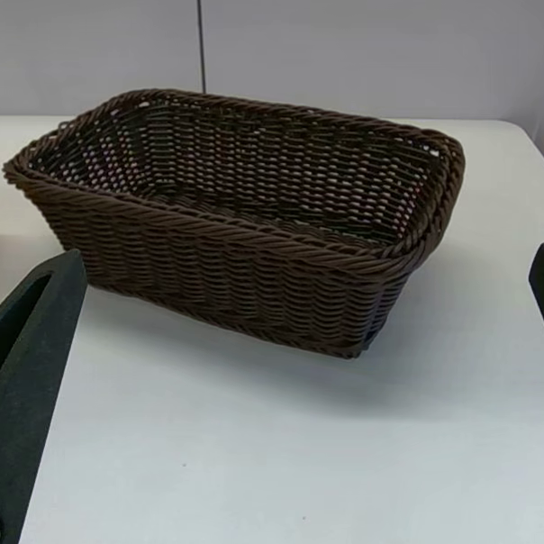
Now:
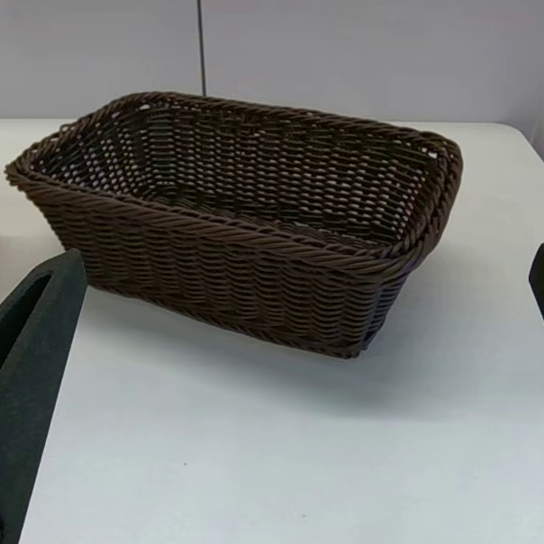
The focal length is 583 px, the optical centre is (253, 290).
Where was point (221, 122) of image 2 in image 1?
[221, 119]
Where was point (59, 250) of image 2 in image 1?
[59, 250]
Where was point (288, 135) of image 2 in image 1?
[289, 133]
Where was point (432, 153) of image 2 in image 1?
[434, 151]
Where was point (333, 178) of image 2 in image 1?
[334, 176]
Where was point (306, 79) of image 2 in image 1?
[307, 77]
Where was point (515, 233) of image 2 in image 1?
[516, 232]
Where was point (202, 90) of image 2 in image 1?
[201, 87]
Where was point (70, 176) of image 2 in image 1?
[69, 175]
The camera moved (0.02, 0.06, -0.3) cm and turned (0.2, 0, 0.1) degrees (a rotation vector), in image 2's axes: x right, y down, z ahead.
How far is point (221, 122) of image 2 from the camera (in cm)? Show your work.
Match in image 1: (221, 119)
Lens distortion: small
Corrected for the turn = (221, 119) rotated by (-0.2, 0, -0.1) degrees = (221, 121)
Shift in y = 121 - 122 = -1 px, too small to triangulate
Depth: about 49.3 cm
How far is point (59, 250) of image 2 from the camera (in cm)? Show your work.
Match in image 1: (59, 250)
Lens distortion: small
Corrected for the turn = (59, 250) rotated by (-0.2, 0, -0.1) degrees = (59, 252)
Shift in y = 252 - 250 = 2 px, too small to triangulate
Depth: about 48.4 cm
